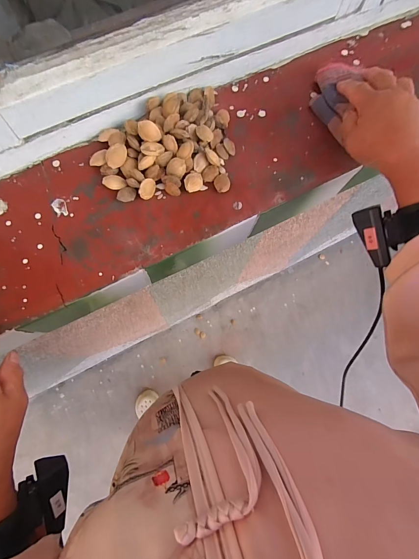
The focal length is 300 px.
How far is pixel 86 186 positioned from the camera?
13.78 inches

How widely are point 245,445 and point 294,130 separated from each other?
1.206ft

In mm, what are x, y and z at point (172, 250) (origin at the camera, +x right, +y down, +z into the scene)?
(-43, -32, 342)

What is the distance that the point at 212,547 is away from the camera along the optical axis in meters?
0.15

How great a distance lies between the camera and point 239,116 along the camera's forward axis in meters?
0.39

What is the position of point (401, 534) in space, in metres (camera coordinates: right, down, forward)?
(0.094, 0.126, 0.143)

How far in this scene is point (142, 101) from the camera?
0.36 meters

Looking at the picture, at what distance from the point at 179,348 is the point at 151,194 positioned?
0.97 meters

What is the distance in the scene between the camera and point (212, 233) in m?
0.35

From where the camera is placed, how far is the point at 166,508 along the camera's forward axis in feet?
0.57

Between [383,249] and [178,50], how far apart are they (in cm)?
31.0

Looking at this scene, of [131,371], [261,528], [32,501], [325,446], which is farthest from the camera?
[131,371]

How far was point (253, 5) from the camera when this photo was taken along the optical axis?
1.090ft

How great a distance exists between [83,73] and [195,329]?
3.430 feet

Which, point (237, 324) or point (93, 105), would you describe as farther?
point (237, 324)

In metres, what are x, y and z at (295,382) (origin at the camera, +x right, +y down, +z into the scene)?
(0.356, 0.434, 1.233)

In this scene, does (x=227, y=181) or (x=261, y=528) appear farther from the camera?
(x=227, y=181)

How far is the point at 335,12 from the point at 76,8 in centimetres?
57.6

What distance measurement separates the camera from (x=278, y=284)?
132.9 cm

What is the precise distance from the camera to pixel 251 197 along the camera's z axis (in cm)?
36.3

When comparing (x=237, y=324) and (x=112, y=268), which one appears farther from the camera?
(x=237, y=324)

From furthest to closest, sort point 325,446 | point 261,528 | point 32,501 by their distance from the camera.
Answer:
1. point 32,501
2. point 325,446
3. point 261,528

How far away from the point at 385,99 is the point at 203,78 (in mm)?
203
